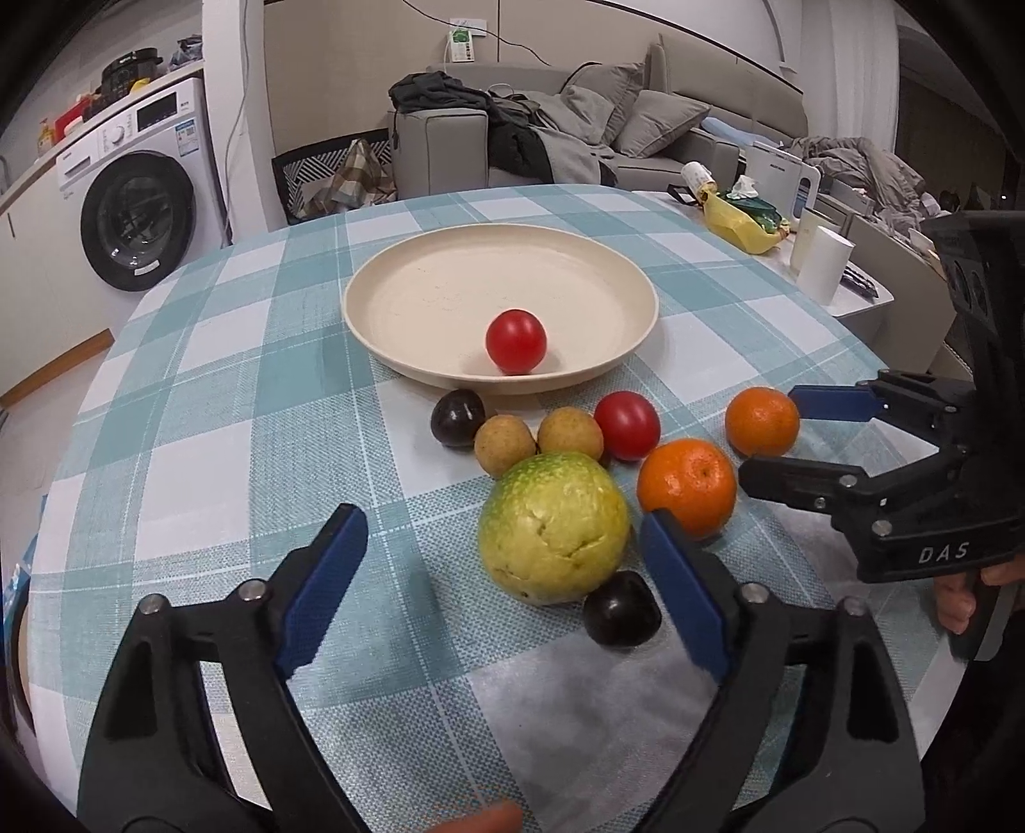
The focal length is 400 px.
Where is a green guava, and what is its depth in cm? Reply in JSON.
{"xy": [553, 527], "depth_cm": 12.4}
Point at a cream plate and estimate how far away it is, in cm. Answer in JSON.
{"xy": [421, 305], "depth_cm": 31.0}
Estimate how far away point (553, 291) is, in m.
0.325
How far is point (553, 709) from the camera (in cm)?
11.9
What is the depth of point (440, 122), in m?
1.182
